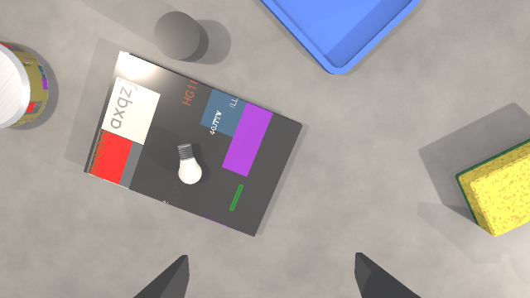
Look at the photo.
What is the vertical displacement of the cylinder @ (180,37) from the gripper axis in the gripper frame in centimeters? Format: JSON Positive means down. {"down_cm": -9.9}
What's the spacing between the jaw tips and the sponge @ (499,189) in centimeters? Format: JSON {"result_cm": 30.6}
Tell me whether the hand should shift up or down, as the wrist camera sees it, to point at the book @ (201,118). Format: JSON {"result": "up"}
Could you tell me how far to the left or right the book @ (201,118) is from the fingers in centimeters? Format: JSON Positive means right. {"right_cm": -6.6}
You're looking through the wrist camera. How would you move to aim straight at the spot at (405,82) in centimeters? Format: JSON Use signs: + is right and down. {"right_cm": 14.1, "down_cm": -5.9}
How far would my fingertips travel in a straight line to get to the spot at (337,126) in centimeters? Format: JSON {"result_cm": 24.5}
